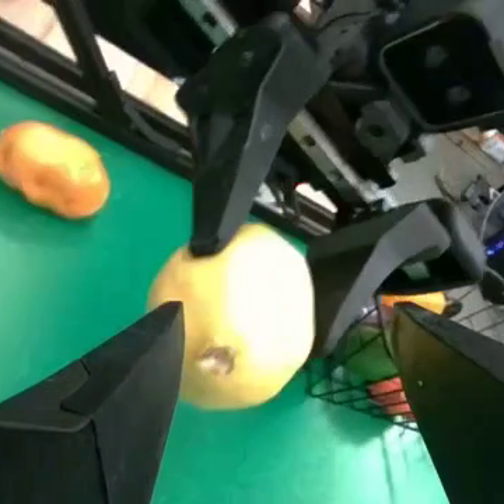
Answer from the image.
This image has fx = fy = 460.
(1) How far is the fruit @ (238, 315) in front of your fingers, counting only the gripper's forward direction? (Unit: centimeters) Format: JSON
Solution: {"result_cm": 1.2}
(2) sideways offset the fruit @ (238, 315) vs gripper
(Unit: centimeters) Format: JSON Count right as positive.
Solution: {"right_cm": -1.6}
